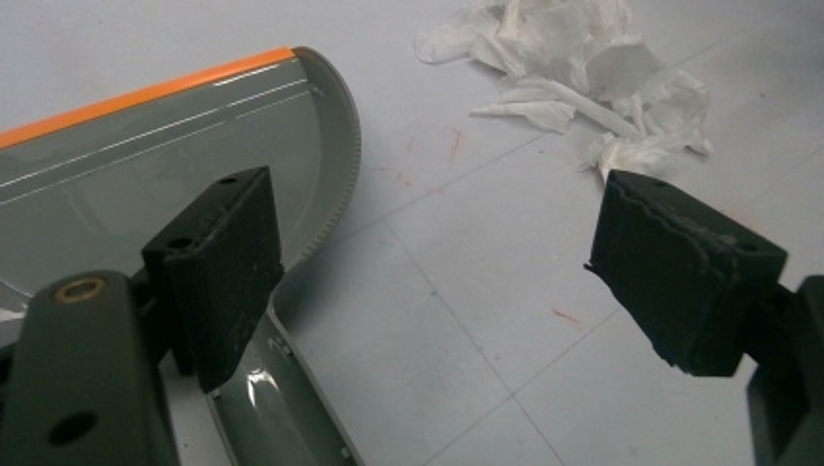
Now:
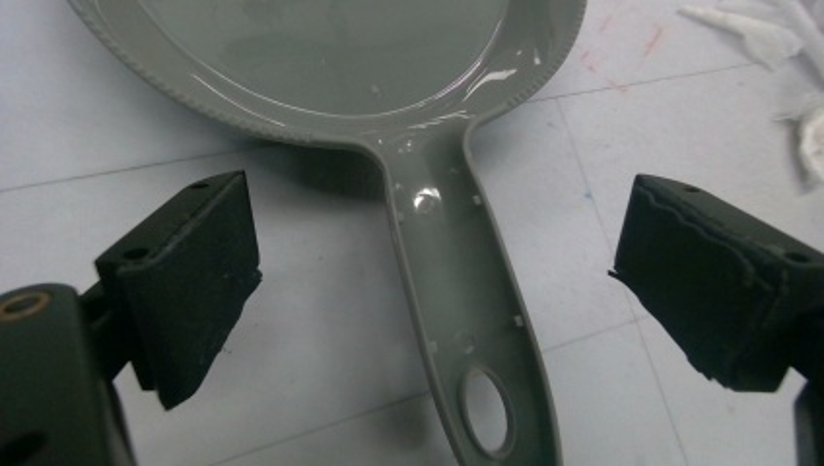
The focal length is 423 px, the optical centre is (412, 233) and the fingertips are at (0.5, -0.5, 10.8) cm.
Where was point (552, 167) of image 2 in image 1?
[394, 280]
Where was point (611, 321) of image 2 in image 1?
[488, 405]
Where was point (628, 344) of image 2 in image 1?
[512, 422]
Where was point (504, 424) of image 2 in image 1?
out of view
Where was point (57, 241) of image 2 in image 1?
out of view
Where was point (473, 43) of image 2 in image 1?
[299, 198]
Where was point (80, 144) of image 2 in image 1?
out of view
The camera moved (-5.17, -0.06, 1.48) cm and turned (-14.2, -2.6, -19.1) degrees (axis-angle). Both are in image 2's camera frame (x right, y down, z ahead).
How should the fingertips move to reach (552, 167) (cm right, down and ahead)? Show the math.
Match in image 1: (394, 280)
Lens distortion: small
Corrected for the turn = (394, 280) rotated by (14.2, 2.6, 19.1) degrees = (416, 171)
Parallax in x = 416 - 552 = -136 px
Pixels from centre = 416 - 412 = 4 px
Depth = (focal length · move right - pixels from centre · move ahead) / parallax = (423 · (-5.17) - 4 · 1.48) / (-136) = (-2186.91 - 5.92) / (-136) = -2192.83 / (-136) = 16.1 cm
Right of the camera = (x - centre x) · depth / focal length = (552 - 412) · 16.1 / 423 = 5.3 cm
Down from the camera = (y - centre y) · depth / focal length = (167 - 233) · 16.1 / 423 = -2.5 cm
Offset = (right, down, depth) - fingertips = (5.3, -2.5, 16.1) - (0.5, -0.5, 10.8) = (4.8, -2.0, 5.3) cm
Between the fingers? no
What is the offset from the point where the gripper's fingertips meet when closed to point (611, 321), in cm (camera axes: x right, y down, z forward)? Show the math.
Match in image 1: (488, 405)
Lens distortion: small
Corrected for the turn = (488, 405) rotated by (14.2, 2.6, 19.1) degrees = (461, 311)
Parallax in x = 461 - 611 = -150 px
Pixels from centre = 461 - 412 = 49 px
Depth = (focal length · move right - pixels from centre · move ahead) / parallax = (423 · (-5.17) - 49 · 1.48) / (-150) = (-2186.91 - 72.52) / (-150) = -2259.43 / (-150) = 15.1 cm
Right of the camera = (x - centre x) · depth / focal length = (611 - 412) · 15.1 / 423 = 7.1 cm
Down from the camera = (y - centre y) · depth / focal length = (321 - 233) · 15.1 / 423 = 3.1 cm
Offset = (right, down, depth) - fingertips = (7.1, 3.1, 15.1) - (0.5, -0.5, 10.8) = (6.6, 3.6, 4.3) cm
Between the fingers? no
